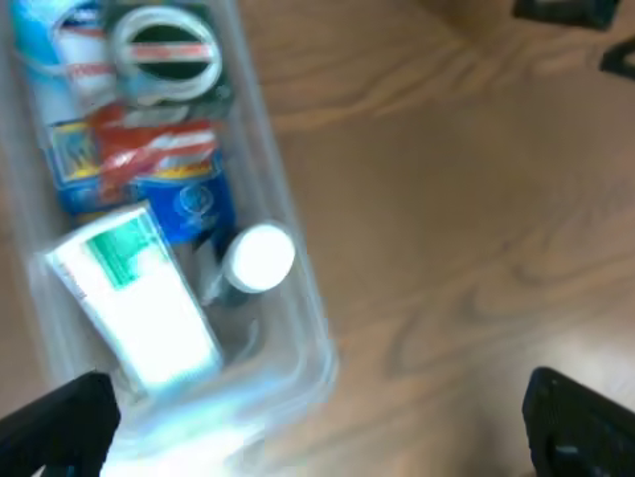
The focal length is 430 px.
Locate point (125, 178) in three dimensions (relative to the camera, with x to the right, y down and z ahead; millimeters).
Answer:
(-117, -37, 258)

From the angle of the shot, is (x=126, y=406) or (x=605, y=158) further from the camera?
(x=605, y=158)

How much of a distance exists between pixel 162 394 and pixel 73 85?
0.187 meters

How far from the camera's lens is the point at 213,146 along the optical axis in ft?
0.885

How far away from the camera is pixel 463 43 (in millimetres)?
450

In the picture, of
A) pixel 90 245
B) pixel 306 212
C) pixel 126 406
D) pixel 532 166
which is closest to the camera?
pixel 90 245

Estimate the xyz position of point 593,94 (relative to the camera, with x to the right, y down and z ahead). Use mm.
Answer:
(335, -175, 523)

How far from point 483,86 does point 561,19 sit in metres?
0.229

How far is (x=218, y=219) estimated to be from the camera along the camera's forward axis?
29.2 cm

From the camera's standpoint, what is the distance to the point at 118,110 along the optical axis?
0.768ft

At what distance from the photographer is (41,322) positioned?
0.270 meters

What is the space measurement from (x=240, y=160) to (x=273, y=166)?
2.7 centimetres

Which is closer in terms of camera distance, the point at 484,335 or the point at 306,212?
the point at 306,212

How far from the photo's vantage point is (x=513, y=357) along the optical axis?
419mm

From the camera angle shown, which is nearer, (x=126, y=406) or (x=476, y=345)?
(x=126, y=406)

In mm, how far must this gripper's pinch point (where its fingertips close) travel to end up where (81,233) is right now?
186

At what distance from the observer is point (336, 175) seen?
0.370 metres

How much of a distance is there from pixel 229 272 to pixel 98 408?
0.435 ft

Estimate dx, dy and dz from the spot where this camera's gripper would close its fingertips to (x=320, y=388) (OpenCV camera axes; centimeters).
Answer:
(0.5, 8.4, 24.2)

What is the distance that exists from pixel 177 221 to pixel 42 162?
10.1cm

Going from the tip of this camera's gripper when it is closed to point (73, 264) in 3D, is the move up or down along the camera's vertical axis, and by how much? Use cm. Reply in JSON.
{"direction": "up", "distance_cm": 2.0}

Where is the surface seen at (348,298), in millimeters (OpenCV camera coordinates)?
(26, 50, 359)

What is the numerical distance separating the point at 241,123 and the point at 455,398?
0.992ft

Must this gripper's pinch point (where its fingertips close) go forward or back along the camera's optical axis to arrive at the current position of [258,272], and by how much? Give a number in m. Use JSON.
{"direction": "forward", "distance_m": 0.121}

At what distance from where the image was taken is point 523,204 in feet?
1.482

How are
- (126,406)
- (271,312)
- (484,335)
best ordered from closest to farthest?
(126,406), (271,312), (484,335)

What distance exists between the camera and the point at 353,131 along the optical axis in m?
0.383
